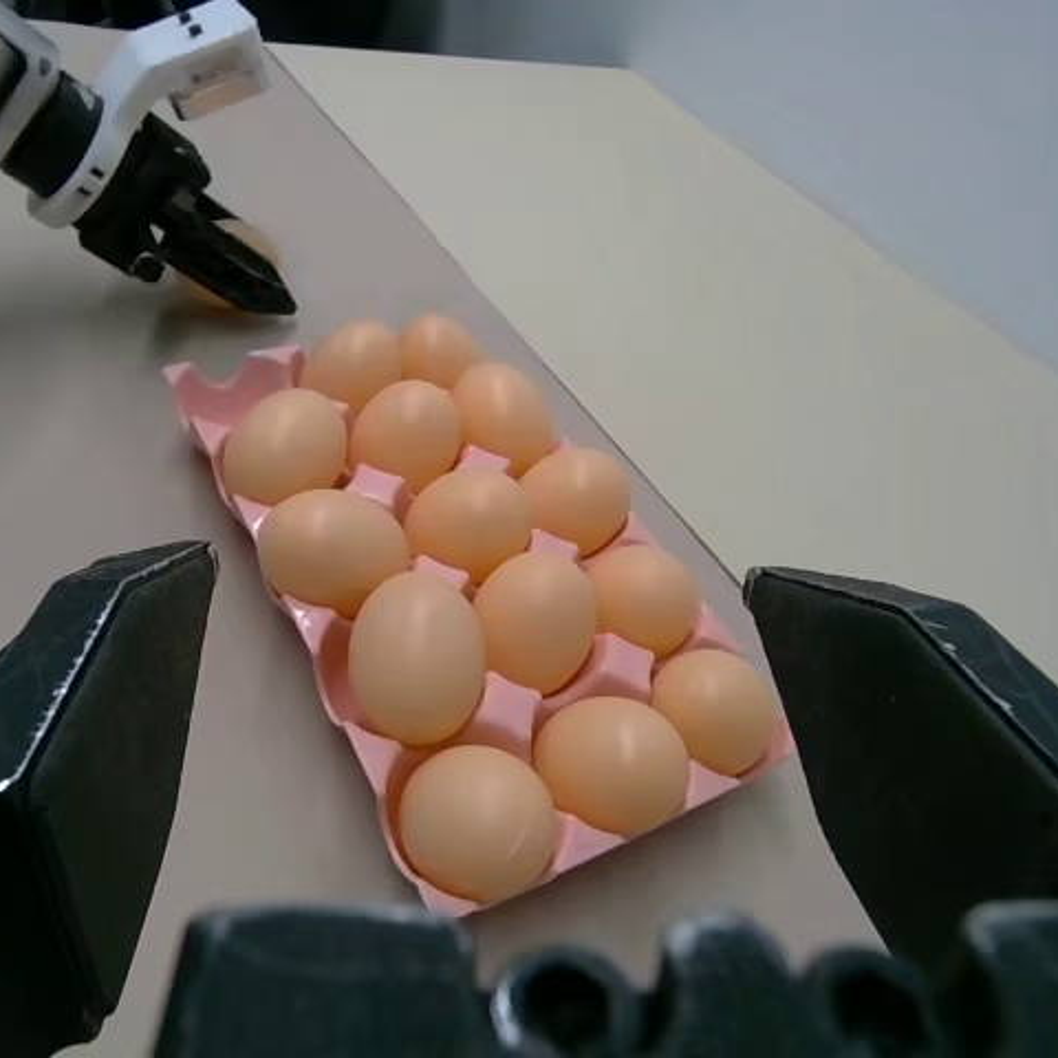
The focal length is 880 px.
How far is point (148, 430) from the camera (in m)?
0.36
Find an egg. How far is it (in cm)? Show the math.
Location: (477, 825)
Opposite edges: (400, 798), (555, 849)
Span in the image = sqrt((555 - 400)^2 + (849 - 798)^2) = 163 px
Real span: about 4.2 cm
Distance = focal length * real span / span in the image = 880 * 4.2 / 163 = 22.7 cm
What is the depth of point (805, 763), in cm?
9.0
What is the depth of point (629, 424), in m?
0.43
